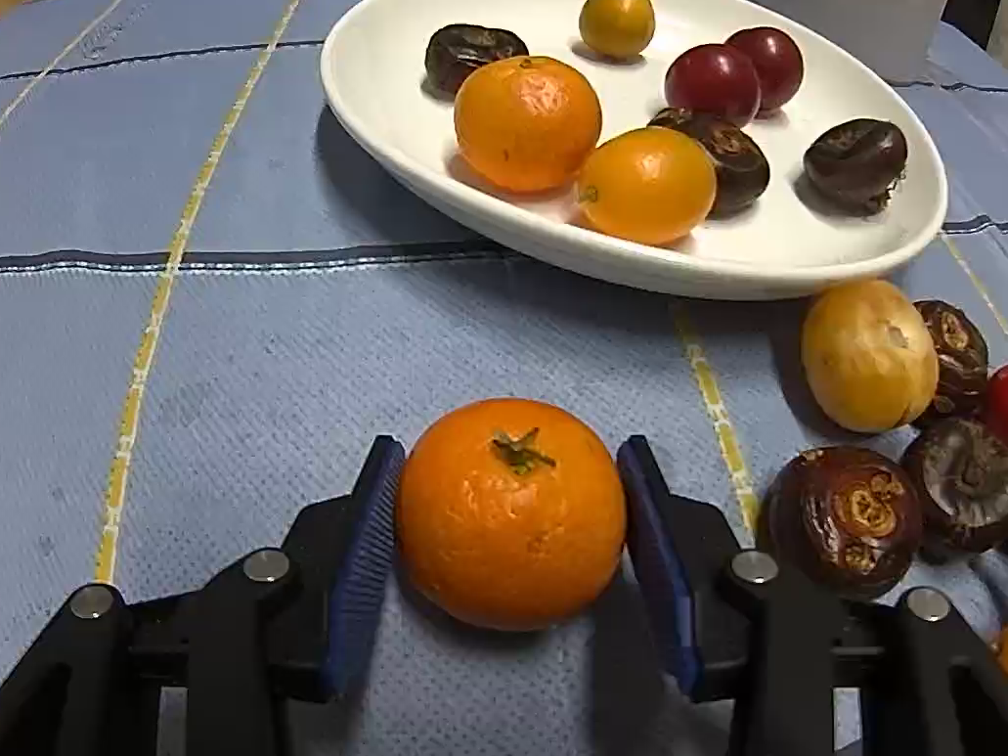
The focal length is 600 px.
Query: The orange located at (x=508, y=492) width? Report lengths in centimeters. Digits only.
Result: 4.1
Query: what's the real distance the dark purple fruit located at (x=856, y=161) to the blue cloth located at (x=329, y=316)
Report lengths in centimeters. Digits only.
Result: 18.5
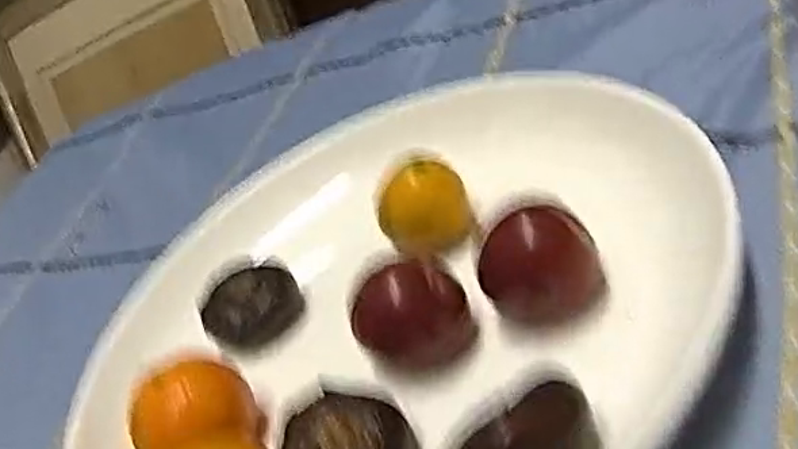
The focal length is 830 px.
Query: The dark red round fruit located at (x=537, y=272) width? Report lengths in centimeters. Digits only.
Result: 3.7
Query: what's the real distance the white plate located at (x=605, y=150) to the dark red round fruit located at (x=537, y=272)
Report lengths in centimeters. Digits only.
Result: 8.2
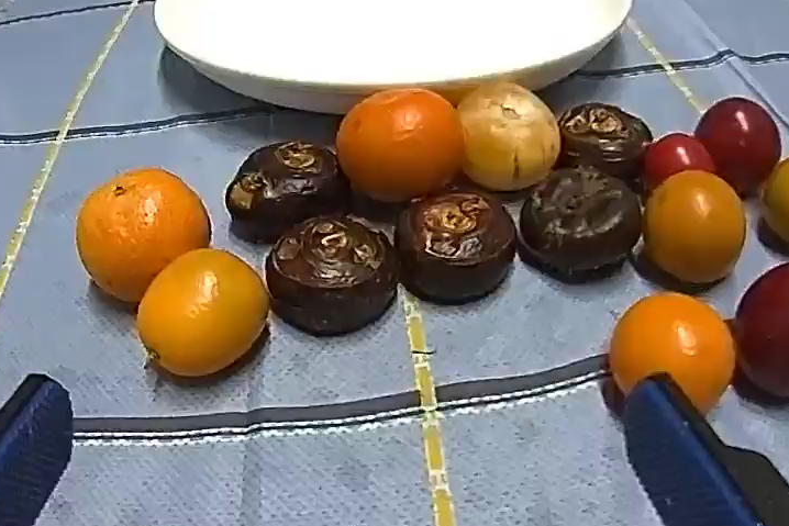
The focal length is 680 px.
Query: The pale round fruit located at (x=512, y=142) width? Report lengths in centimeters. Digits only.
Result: 3.6
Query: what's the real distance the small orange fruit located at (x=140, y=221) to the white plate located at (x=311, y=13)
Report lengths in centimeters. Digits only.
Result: 21.6
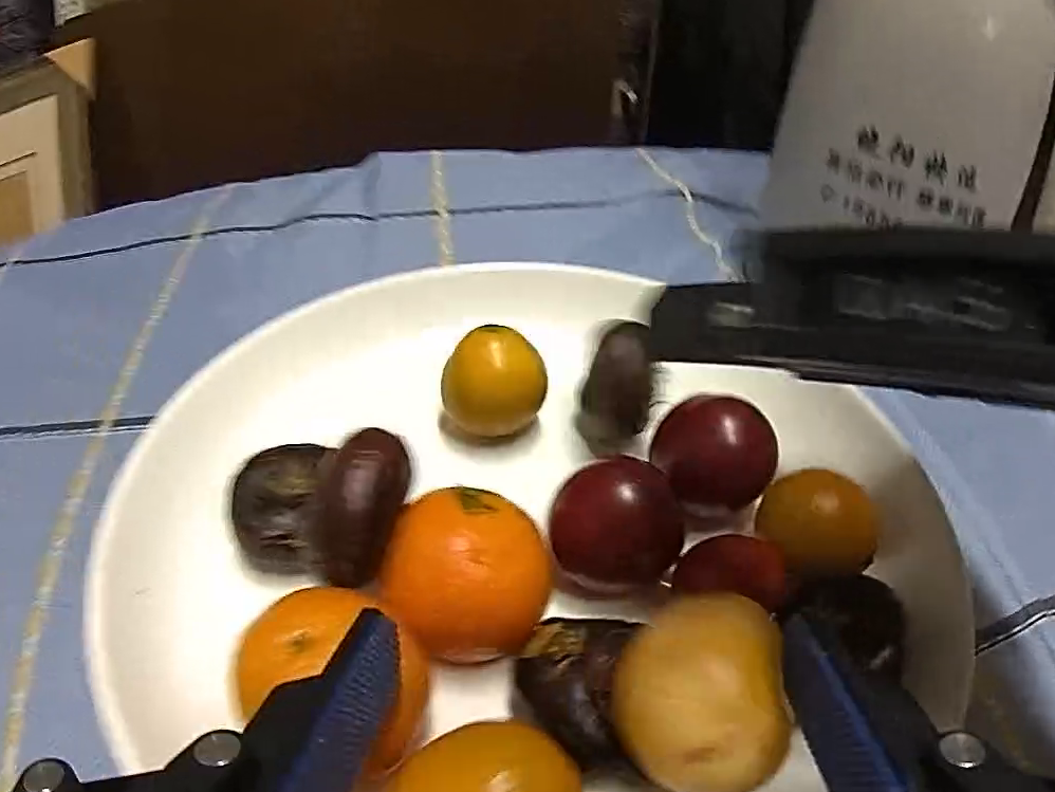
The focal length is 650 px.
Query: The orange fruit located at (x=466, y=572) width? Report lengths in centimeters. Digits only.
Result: 4.1
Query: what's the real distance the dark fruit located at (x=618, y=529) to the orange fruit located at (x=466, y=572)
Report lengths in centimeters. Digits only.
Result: 4.1
